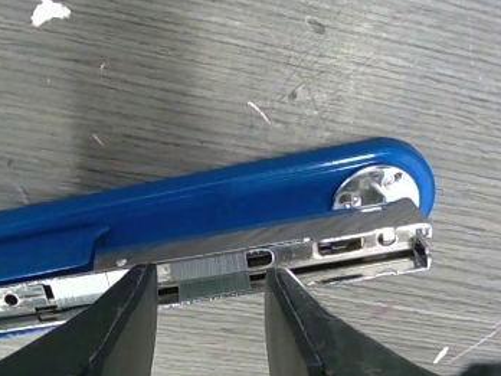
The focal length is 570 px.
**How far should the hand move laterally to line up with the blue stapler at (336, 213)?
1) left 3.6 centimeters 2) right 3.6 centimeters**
2)

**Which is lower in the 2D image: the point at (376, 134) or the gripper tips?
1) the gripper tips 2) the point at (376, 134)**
1)

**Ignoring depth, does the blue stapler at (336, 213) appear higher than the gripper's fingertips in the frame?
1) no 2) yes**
2)

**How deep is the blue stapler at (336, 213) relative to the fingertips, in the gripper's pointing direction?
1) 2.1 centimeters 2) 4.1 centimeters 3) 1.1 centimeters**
1)

